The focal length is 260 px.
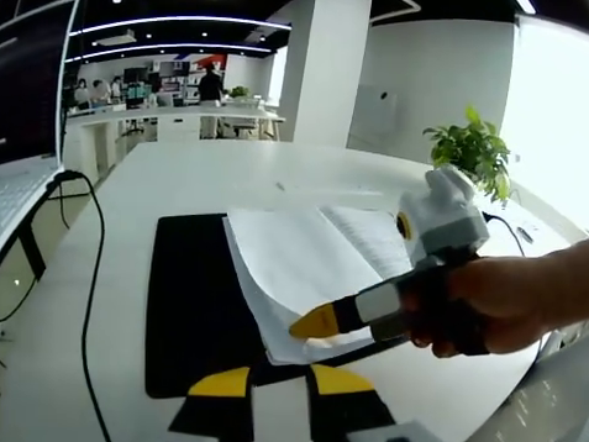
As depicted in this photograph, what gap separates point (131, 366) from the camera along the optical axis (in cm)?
17.4

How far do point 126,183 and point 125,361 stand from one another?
0.49m

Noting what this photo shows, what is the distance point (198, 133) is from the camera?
86.23 inches

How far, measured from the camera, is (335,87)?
2775 mm

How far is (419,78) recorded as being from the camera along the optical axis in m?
2.63

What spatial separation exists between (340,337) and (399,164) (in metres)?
1.16

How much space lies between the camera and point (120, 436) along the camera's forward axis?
0.11 meters

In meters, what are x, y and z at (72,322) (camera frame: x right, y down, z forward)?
(-0.242, 0.104, 0.189)

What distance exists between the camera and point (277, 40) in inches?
225.31

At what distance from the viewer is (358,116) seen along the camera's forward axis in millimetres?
3545

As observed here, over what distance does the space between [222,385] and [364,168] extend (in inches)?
38.15

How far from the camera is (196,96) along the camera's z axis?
13.663ft

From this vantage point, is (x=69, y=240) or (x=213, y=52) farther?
(x=213, y=52)

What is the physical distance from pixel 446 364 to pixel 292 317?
191 millimetres

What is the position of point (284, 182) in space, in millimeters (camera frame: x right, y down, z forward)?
(-25, -99, 659)

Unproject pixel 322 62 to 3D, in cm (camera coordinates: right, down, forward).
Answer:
(34.2, -181.2, 255.7)

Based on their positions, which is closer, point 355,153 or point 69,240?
point 69,240

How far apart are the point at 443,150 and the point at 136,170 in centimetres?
105.0

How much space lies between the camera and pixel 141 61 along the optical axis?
4631mm

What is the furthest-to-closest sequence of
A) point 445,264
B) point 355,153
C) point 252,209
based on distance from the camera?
point 355,153, point 252,209, point 445,264

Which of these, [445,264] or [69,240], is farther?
[69,240]

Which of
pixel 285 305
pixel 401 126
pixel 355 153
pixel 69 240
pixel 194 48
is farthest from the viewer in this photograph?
pixel 194 48

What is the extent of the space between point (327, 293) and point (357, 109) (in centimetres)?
380.3
